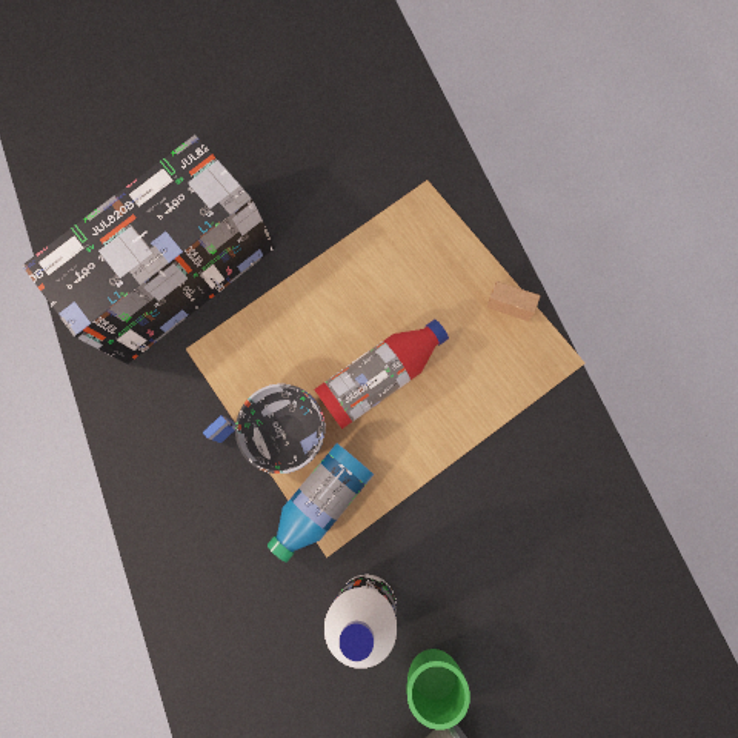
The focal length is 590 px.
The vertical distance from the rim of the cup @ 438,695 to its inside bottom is 2.5 inches.
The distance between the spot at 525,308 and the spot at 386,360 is 7.1 inches.
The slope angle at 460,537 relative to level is 0 degrees.
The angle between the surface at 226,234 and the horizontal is 90 degrees.
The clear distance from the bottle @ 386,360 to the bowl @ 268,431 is 0.2 inches.
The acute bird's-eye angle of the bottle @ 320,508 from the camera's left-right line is 50 degrees.
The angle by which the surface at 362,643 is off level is 0 degrees.
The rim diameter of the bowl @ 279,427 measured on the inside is 3.9 inches.
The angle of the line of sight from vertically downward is 13 degrees.
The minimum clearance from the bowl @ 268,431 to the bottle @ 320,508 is 0.4 inches.
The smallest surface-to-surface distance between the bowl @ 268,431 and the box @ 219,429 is 0.4 inches.
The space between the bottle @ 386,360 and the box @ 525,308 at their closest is 2.8 inches.
